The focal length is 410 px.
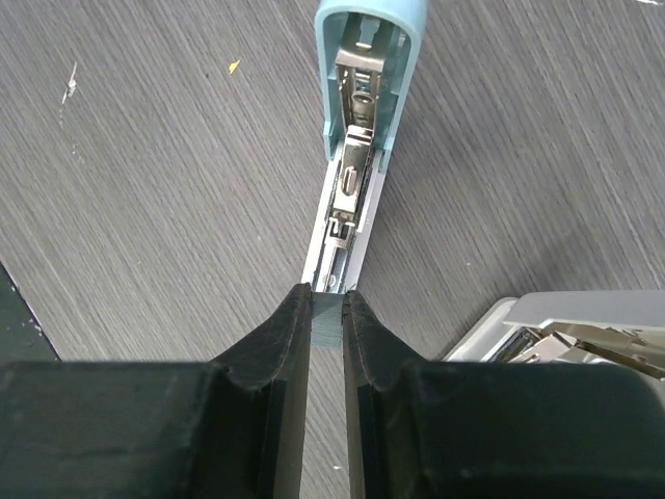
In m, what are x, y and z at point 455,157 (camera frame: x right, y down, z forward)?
(0.062, -0.047, 0.208)

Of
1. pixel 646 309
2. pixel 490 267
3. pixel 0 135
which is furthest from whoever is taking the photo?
pixel 0 135

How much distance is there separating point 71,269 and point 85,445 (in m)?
0.258

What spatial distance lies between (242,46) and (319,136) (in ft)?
0.203

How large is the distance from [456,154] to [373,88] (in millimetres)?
101

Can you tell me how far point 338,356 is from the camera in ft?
0.766

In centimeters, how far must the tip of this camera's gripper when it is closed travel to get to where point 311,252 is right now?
6.5

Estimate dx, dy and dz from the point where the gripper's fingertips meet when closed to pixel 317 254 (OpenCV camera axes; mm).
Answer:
(-6, -15, 54)

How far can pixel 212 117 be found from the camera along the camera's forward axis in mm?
220

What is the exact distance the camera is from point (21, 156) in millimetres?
237

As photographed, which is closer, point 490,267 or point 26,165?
point 490,267

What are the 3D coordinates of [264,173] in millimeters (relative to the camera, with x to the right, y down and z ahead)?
(-38, -41, 221)

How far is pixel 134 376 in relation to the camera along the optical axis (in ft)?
0.109

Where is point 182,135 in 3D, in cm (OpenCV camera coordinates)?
(-8.4, -6.2, 22.3)

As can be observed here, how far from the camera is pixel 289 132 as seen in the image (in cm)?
21.6

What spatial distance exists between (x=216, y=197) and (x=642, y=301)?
0.645 ft

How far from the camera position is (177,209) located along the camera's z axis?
0.757ft

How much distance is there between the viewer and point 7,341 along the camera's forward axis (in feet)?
0.841

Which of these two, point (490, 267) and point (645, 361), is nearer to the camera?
point (645, 361)

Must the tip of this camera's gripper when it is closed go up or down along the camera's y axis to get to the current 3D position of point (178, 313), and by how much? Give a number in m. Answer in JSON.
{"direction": "down", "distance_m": 0.020}

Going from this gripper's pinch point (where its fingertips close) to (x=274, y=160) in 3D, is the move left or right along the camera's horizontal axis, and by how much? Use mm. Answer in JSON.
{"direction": "left", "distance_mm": 29}

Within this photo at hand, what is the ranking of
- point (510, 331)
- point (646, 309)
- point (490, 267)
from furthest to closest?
point (490, 267) → point (510, 331) → point (646, 309)

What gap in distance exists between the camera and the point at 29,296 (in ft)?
0.825

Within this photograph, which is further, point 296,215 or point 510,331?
point 296,215

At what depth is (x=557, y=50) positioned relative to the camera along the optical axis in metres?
0.195

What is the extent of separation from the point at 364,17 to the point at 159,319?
0.206 metres

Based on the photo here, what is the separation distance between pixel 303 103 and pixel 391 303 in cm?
11.7
